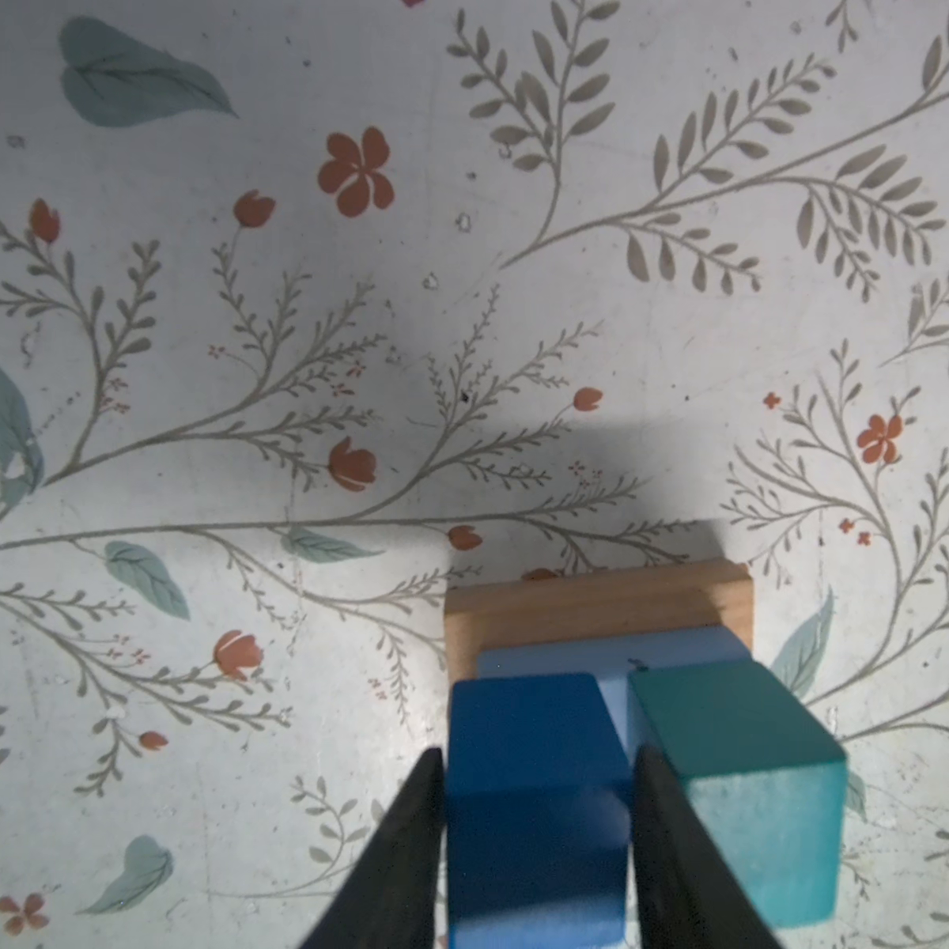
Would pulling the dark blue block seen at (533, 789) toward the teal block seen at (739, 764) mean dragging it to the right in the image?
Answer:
yes
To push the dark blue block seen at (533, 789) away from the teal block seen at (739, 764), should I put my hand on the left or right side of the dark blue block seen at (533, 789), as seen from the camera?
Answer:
right
